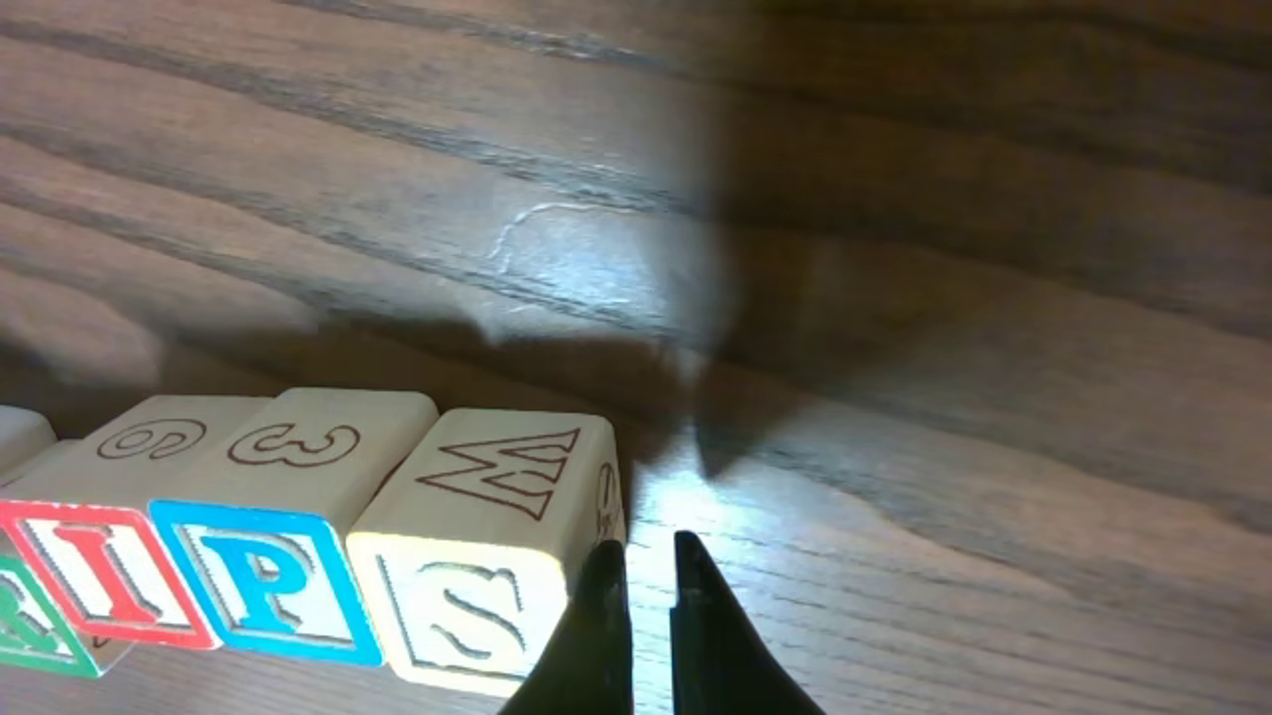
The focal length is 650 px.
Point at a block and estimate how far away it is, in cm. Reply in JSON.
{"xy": [491, 513], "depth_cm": 8.6}
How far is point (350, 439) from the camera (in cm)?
9.8
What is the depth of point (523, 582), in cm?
8.3
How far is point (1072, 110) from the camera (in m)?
0.07
